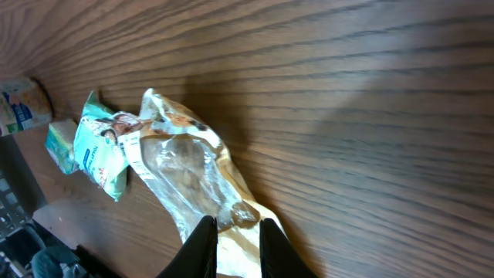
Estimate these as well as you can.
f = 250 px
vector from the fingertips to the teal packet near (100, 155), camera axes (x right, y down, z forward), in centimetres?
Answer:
(-14.8, -1.7, 16.2)
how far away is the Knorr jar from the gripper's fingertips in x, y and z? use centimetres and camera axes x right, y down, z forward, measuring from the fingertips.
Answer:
(-27.9, -7.8, 22.0)
